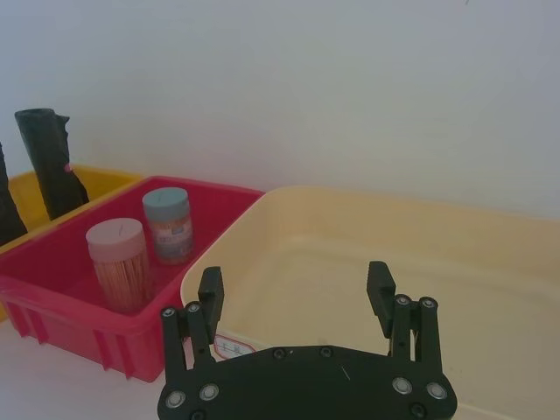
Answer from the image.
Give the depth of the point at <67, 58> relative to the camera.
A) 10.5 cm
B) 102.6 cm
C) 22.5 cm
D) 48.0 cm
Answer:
D
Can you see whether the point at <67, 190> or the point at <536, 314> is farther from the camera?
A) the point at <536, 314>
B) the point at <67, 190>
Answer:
B
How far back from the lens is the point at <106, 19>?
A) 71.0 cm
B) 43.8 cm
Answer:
B
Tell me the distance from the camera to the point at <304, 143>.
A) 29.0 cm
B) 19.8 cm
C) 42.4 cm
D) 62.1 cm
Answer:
C
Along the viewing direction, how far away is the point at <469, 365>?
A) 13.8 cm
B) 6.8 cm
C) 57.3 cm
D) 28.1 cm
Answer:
D
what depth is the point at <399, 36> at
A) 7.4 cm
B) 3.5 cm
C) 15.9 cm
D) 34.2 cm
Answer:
D
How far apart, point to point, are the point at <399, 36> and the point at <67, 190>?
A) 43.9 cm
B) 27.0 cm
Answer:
A
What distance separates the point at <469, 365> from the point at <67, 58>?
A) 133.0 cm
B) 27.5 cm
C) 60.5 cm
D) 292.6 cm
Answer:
C
